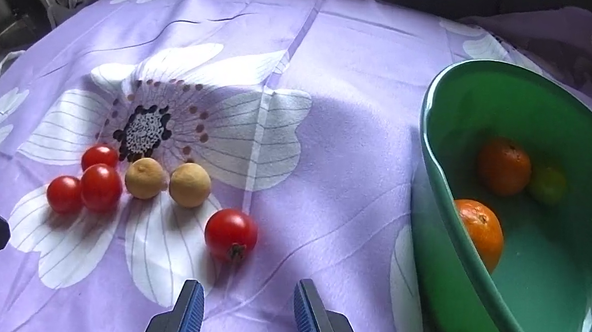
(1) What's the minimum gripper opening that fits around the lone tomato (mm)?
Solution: 27 mm
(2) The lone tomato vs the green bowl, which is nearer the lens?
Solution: the green bowl
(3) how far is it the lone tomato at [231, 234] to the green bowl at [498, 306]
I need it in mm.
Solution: 121 mm
